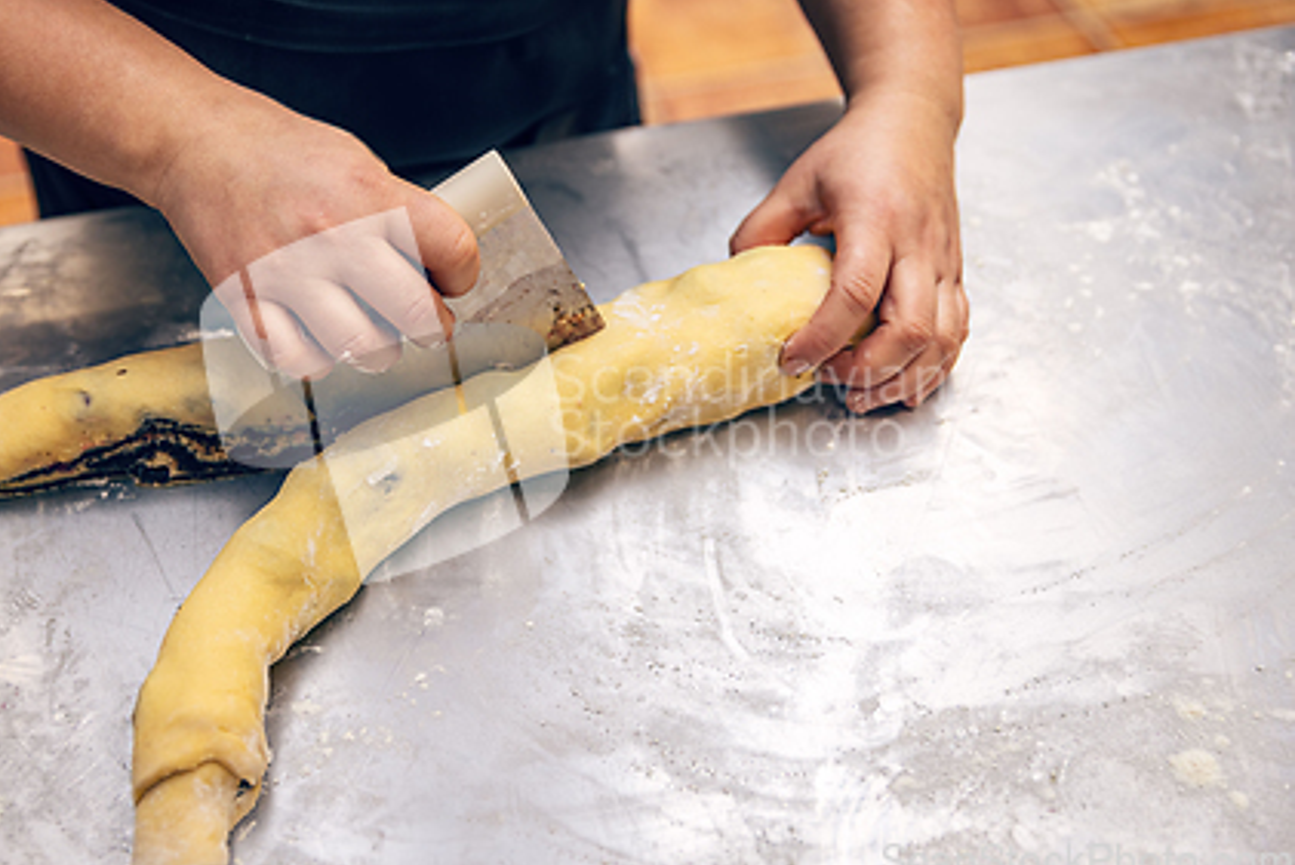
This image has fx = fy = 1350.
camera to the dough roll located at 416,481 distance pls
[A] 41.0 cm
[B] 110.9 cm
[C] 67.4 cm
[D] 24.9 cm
C
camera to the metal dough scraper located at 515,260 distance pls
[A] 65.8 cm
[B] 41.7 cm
A
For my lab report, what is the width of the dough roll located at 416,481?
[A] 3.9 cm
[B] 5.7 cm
B
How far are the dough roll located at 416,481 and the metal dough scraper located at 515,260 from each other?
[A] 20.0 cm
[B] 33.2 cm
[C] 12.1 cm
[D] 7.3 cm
C
